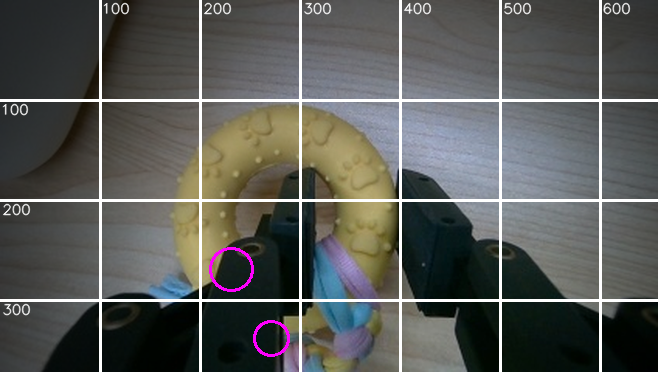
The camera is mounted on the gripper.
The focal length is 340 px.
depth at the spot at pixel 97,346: 5 cm
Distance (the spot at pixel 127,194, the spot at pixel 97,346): 11 cm
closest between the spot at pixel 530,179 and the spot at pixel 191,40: The spot at pixel 530,179
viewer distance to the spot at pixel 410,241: 9 cm
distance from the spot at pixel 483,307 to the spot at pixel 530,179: 8 cm
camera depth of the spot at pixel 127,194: 14 cm
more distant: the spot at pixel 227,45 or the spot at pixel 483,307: The spot at pixel 227,45
